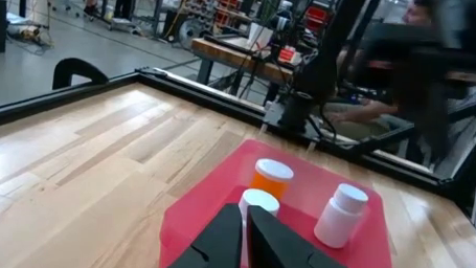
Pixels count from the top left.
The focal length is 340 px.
Query: If a horizontal line sweeps down the photo from its top edge, which would it touch first, the orange pill bottle seen at (273, 172) or the tilted white bottle seen at (339, 213)?
Result: the orange pill bottle
Query: If the image were rotated a full 360 degrees, which side would the tilted white bottle seen at (339, 213) be on, right or left?
Result: right
